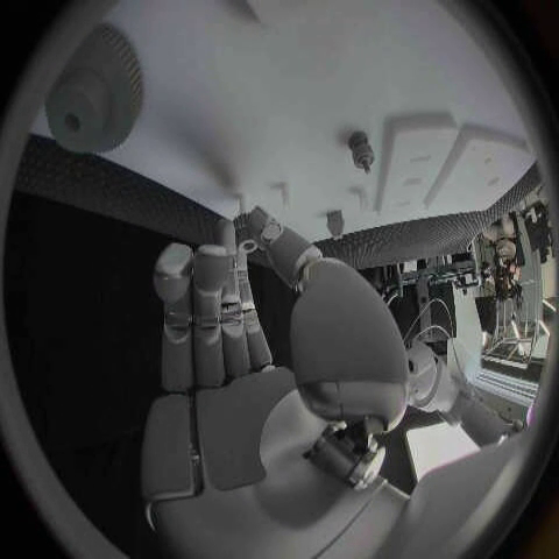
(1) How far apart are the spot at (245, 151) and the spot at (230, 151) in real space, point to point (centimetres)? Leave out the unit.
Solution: 1
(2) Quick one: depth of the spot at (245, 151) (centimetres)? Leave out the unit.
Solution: 9
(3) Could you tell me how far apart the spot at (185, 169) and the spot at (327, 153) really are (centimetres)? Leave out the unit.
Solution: 10
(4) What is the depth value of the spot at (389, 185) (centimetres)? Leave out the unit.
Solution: 11
